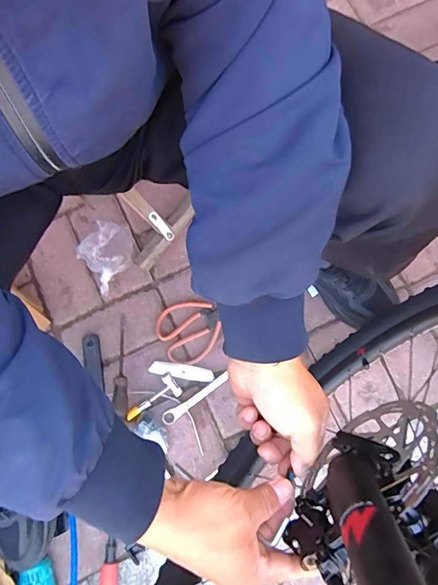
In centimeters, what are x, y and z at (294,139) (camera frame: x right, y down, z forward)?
(4.9, -10.0, 29.6)

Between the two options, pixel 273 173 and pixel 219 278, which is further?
pixel 219 278

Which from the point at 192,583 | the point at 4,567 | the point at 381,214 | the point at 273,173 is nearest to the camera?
the point at 273,173

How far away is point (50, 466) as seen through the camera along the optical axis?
31.2 centimetres

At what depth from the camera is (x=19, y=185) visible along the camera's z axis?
0.29 m

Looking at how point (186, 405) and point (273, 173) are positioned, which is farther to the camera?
point (186, 405)

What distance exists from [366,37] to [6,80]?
0.866ft

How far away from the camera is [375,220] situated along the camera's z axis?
33.6 cm

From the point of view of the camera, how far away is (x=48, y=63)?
23.6 centimetres

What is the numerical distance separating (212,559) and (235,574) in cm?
2.5

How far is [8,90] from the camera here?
242 mm

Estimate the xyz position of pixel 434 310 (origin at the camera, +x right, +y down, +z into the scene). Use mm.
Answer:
(293, 24, 613)

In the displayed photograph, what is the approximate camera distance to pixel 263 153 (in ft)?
0.98

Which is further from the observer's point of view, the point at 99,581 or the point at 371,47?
the point at 99,581

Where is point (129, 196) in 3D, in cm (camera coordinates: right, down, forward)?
(-15.1, -16.1, 75.5)

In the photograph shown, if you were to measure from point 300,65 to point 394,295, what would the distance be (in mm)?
535

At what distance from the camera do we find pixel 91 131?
0.26m

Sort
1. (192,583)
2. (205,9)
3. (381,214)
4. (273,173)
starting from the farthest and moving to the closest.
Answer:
(192,583) → (381,214) → (273,173) → (205,9)

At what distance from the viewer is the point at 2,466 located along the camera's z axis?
30.6cm

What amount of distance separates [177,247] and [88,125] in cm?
56.6

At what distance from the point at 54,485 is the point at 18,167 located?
0.21 meters

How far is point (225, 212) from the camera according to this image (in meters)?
0.33

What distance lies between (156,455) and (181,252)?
0.49 m
